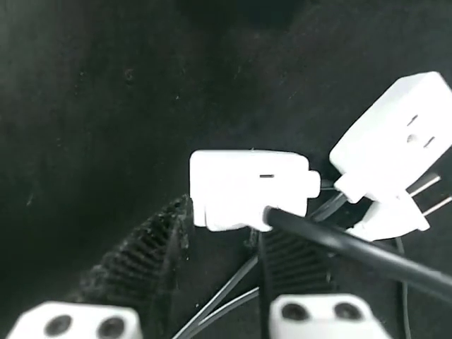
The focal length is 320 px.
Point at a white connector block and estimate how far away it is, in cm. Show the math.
Location: (402, 134)
Opposite edges: (367, 111), (427, 169)
Size in pixels = sqrt((427 - 367)^2 + (169 - 111)^2) = 83 px
Physical size: about 3.2 cm
Distance from the camera = focal length * physical size / size in pixels = 320 * 3.2 / 83 = 12.3 cm
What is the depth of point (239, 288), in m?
0.158
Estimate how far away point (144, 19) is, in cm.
12.1
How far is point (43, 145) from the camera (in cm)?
13.2
